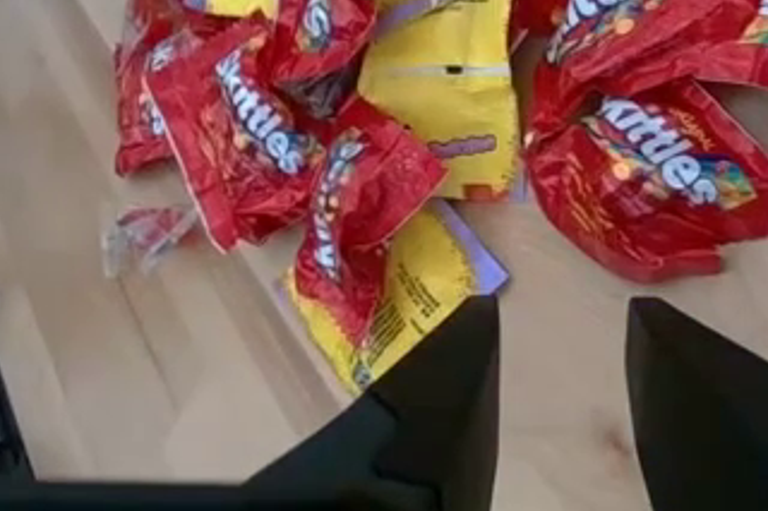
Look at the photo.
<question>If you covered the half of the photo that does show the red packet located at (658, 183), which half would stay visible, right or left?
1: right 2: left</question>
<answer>2: left</answer>
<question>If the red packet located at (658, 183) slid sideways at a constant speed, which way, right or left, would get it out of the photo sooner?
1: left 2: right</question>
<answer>2: right</answer>
